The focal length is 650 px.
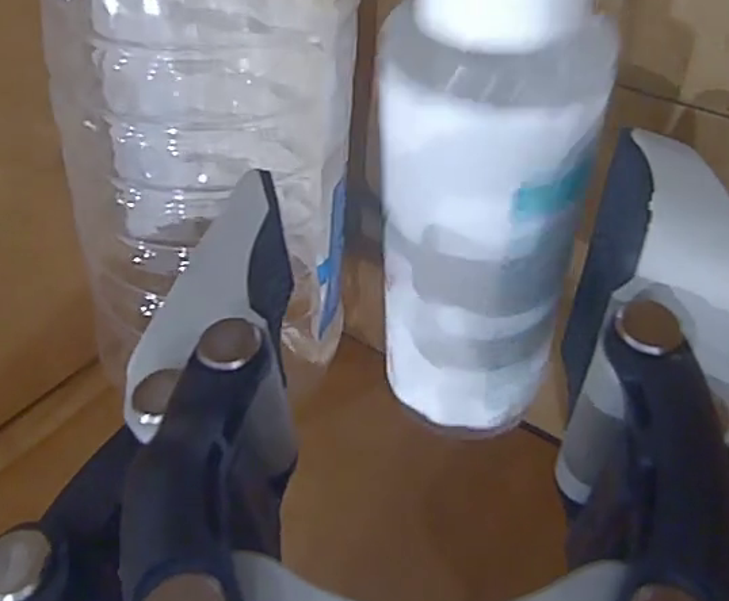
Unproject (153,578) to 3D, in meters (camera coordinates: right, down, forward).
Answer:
(-0.020, 0.027, 0.070)

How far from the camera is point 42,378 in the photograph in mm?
205

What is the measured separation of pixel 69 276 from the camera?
196 mm

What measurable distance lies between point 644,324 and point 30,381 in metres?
0.177

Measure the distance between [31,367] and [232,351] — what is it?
134 mm

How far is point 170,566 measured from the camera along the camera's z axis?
0.070m

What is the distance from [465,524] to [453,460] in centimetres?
1.9

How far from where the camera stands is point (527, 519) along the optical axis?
179mm

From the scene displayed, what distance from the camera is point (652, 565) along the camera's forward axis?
64mm

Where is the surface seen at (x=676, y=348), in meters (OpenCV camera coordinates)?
(0.040, 0.007, 0.082)

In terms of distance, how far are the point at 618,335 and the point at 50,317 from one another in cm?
16.7

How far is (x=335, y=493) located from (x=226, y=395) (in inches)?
4.17

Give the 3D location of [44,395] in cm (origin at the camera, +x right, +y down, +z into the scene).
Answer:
(-9.4, 2.7, 20.8)

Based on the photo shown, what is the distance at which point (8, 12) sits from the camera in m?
0.143

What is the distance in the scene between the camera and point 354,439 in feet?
0.641

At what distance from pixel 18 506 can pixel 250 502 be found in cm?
13.1

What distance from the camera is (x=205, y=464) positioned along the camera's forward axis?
7.9cm

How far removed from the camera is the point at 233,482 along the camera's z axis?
8.0 cm
